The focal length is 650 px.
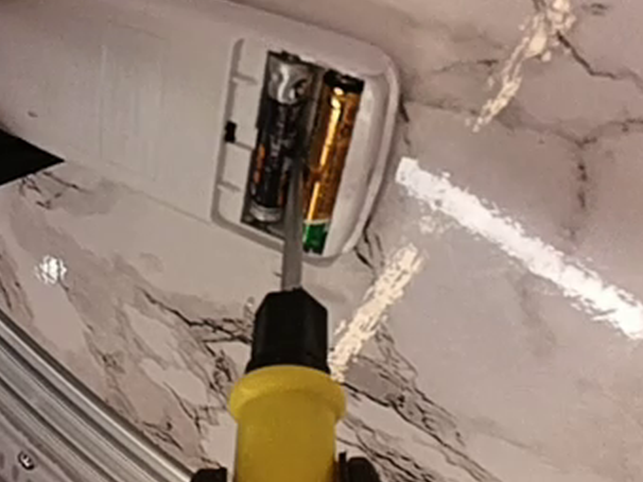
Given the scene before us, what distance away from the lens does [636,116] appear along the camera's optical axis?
0.402 feet

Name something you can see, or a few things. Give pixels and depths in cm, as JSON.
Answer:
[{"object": "yellow-handled screwdriver", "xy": [284, 441], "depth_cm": 9.1}, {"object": "batteries", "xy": [331, 140], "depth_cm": 13.8}, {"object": "rail", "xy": [53, 403], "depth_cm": 25.9}]

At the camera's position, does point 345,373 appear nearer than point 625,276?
No

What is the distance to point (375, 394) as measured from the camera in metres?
0.181

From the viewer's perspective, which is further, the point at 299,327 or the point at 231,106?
the point at 231,106

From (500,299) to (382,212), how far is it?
35 millimetres

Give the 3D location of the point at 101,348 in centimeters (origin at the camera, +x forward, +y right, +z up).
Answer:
(22.7, -7.9, -4.1)

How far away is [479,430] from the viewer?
172mm

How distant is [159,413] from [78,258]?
0.064m

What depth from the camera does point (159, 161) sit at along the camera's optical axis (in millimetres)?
156

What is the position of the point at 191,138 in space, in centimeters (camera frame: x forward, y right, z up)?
(14.9, -3.0, 2.4)

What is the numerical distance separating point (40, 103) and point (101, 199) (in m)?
0.043

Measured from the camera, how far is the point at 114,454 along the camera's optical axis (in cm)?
25.4

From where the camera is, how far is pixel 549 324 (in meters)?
0.150

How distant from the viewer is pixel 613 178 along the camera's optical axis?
13.0 centimetres

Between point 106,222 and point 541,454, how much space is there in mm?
147

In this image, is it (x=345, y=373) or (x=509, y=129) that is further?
(x=345, y=373)

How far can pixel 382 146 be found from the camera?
0.457ft
